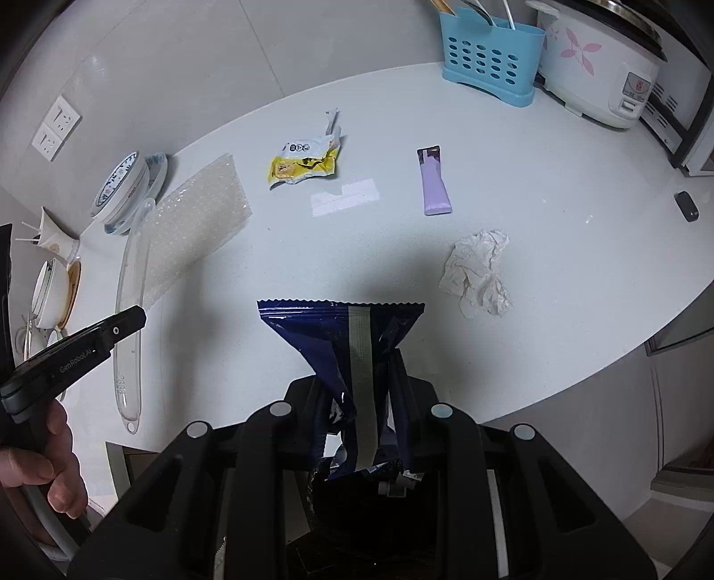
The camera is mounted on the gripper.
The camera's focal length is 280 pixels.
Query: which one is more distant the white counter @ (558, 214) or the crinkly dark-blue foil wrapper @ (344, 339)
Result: The white counter
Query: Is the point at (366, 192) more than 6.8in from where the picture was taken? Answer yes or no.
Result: Yes
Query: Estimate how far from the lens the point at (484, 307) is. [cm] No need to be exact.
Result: 21cm
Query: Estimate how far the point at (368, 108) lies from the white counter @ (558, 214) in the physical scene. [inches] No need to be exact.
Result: 12in
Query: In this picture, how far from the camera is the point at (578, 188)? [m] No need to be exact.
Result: 0.24m
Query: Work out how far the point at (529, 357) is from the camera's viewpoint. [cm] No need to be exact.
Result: 20cm
